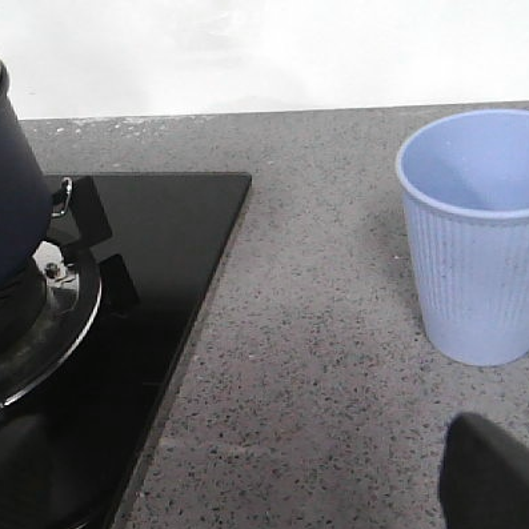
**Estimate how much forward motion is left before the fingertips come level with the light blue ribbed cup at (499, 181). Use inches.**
I'd say 8.4 inches.

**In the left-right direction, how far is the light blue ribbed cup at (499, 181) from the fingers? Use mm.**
Something like 121 millimeters to the right.

